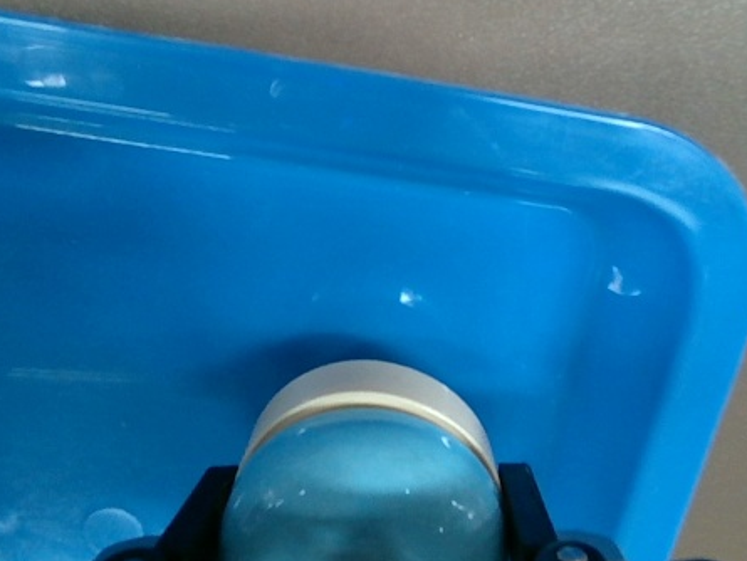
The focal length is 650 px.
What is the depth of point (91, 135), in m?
0.14
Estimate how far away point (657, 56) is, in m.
0.14
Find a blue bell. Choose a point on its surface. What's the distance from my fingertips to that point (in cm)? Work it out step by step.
Where the fingertips would meet: at (367, 491), depth ≈ 16.4 cm
Blue bell: at (365, 523), depth ≈ 12.1 cm
Ahead = object depth - fingertip depth = 12.1 - 16.4 = -4.3 cm
Right of the fingertips ≈ 0.2 cm
Down from the fingertips ≈ -1.0 cm
Total distance = √(ahead² + right² + down²) = √((-4.3)² + 0.2² + (-1.0)²) = 4.4 cm
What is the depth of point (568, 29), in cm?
14.2
